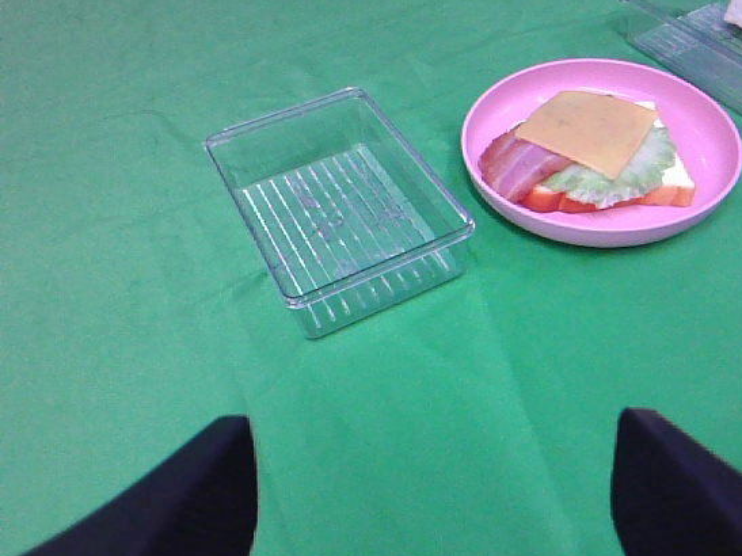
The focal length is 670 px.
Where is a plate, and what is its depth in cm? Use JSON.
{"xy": [707, 137], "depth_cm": 53.3}
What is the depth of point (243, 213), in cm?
46.5
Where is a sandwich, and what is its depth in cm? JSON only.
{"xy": [592, 151], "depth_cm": 50.3}
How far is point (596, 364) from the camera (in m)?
0.418
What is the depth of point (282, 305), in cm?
46.0
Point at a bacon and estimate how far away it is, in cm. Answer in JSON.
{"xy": [513, 164], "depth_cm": 50.4}
